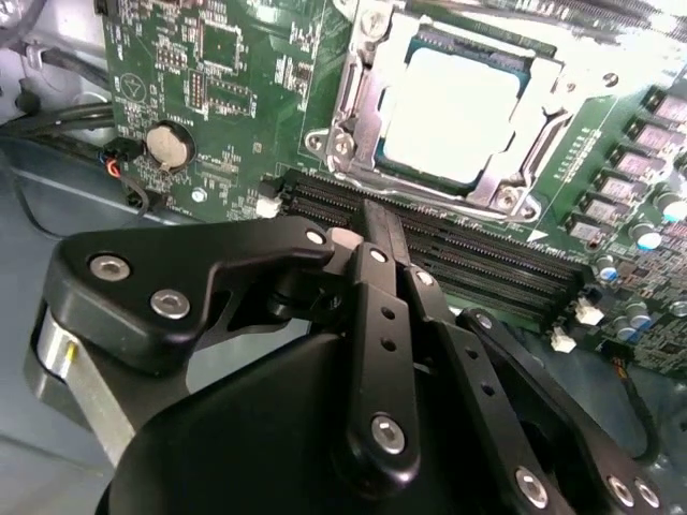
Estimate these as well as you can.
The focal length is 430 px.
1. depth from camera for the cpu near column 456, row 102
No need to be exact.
Roughly 15 cm from the viewpoint.
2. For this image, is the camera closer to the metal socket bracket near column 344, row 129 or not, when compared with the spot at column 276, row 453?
No.
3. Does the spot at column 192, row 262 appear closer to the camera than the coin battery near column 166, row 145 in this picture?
Yes.
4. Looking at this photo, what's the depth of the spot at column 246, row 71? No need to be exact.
Around 17 cm.
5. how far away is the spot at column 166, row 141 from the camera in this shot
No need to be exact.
It's 19 cm away.
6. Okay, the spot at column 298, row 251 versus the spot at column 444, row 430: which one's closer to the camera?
The spot at column 444, row 430 is closer to the camera.
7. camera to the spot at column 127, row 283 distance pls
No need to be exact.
Depth: 7 cm.
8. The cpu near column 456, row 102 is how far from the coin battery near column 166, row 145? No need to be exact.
About 13 cm.
